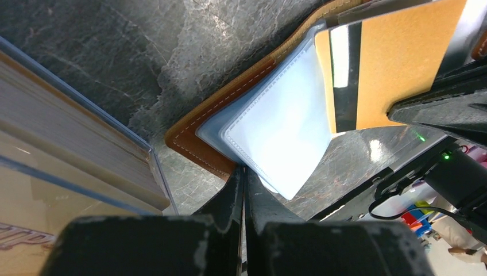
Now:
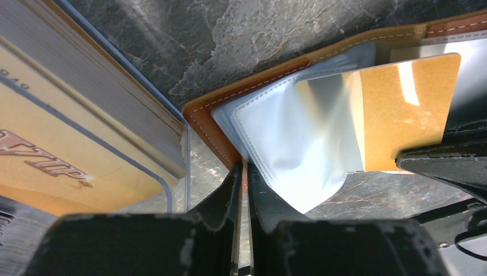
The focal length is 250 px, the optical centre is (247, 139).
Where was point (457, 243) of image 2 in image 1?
[370, 212]
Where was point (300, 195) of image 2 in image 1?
hidden
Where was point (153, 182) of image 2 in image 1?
hidden
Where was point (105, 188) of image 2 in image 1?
hidden
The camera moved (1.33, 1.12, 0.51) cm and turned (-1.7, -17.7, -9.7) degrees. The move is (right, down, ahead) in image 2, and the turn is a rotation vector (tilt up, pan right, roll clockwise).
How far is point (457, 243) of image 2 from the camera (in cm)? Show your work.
In image 1: (370, 212)
Lens distortion: small
With the camera's turn undone = (370, 212) rotated by (1.7, 17.7, 9.7) degrees = (466, 251)
Shift in x = 466 - 457 = 9 px, too small to triangulate
Depth by eye ~ 29.3 cm
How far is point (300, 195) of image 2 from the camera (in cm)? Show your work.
In image 1: hidden, so can't triangulate
Depth by eye ~ 14.9 cm
